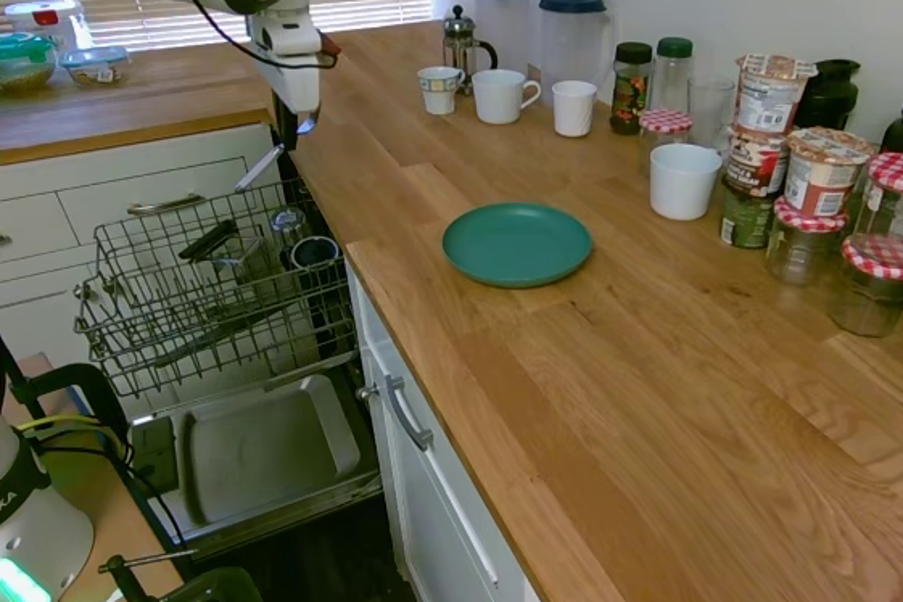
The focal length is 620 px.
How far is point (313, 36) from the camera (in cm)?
83.2
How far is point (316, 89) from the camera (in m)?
0.85
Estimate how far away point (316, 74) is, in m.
0.84
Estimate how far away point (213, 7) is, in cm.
74.5
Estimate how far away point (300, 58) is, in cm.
83.0
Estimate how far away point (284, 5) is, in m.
0.82
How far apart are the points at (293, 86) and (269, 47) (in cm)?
5.5
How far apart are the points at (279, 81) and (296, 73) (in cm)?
5.5
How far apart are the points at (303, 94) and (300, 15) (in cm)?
10.7
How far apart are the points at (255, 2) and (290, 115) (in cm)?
21.4
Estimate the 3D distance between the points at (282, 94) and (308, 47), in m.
0.08
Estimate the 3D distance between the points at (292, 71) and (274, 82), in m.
0.08
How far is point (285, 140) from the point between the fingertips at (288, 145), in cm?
1.9
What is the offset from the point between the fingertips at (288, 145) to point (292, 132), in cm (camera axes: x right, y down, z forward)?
1.3, -1.6, -2.3
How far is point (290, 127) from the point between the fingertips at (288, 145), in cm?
4.0
